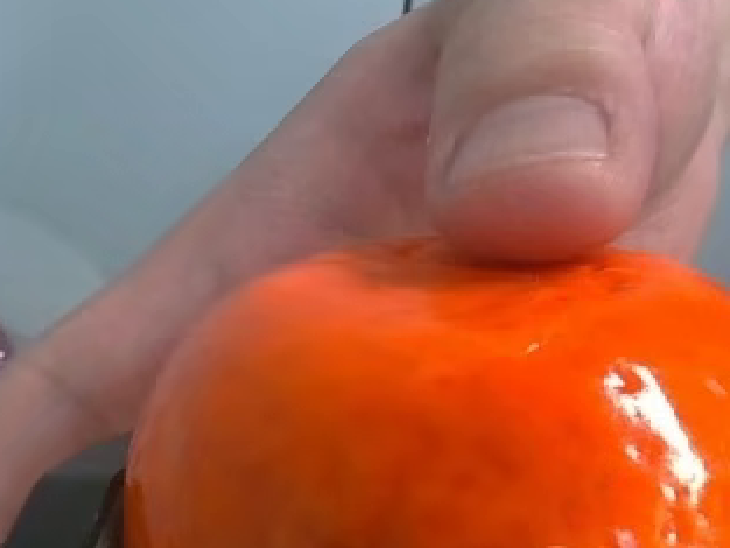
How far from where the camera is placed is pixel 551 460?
61 mm

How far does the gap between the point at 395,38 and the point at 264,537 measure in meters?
0.095

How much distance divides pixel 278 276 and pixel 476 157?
0.069 feet

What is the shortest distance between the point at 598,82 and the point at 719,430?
1.43 inches

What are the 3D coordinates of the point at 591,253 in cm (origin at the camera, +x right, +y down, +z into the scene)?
(2.0, -0.2, 8.4)

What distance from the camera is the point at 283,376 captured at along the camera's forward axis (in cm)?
6.7

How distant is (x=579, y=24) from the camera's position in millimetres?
92

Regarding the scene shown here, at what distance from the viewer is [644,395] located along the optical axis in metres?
0.065

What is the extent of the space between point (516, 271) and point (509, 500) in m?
0.027

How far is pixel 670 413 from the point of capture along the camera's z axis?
0.211ft

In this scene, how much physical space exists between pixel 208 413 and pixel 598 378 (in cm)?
2.9

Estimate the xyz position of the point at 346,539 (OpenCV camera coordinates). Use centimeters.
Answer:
(-0.1, 1.8, 6.1)

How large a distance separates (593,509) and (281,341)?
0.026 meters

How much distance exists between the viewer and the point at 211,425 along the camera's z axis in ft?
0.223

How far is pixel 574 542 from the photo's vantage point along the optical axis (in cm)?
5.9

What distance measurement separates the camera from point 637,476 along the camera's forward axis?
0.061 m

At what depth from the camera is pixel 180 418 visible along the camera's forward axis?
71 millimetres

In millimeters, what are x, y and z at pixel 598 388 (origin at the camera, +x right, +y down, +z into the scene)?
(16, 8, 64)
